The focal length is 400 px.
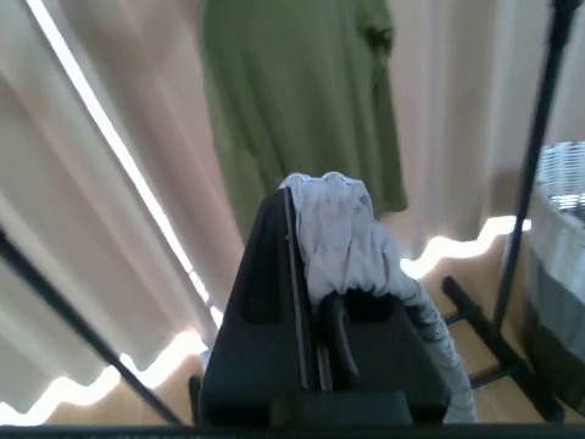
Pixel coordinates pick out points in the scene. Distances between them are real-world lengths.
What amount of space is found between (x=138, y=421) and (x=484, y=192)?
1111 mm

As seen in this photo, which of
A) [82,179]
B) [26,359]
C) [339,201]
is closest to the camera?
[339,201]

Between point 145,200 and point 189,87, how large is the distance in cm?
25.2

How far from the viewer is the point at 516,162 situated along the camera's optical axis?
1.034m

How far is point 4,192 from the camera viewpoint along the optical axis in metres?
0.686

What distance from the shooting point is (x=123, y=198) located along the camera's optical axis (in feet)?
2.593

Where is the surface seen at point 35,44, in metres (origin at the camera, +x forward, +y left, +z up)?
(0.592, 0.399, 0.273)

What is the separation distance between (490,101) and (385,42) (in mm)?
450

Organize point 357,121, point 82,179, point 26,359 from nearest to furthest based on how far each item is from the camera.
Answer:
point 357,121
point 82,179
point 26,359

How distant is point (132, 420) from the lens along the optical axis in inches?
41.45

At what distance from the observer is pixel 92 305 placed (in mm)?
905

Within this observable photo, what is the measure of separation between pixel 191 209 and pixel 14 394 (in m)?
0.760

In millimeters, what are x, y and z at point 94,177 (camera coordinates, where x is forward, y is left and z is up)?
(749, 385, 82)

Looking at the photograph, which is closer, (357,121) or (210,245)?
(357,121)

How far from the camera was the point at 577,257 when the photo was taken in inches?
26.32

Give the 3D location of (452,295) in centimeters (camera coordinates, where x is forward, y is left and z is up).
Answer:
(108.5, -42.7, -20.4)

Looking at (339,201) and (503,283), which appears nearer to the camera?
(339,201)

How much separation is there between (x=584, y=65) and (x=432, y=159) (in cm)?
36.5

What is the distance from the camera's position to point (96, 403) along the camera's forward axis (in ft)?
3.622

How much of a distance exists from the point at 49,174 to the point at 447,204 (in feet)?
3.078

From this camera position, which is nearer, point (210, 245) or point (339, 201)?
point (339, 201)

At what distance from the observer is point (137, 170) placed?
0.761m

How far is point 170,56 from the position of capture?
2.175 ft
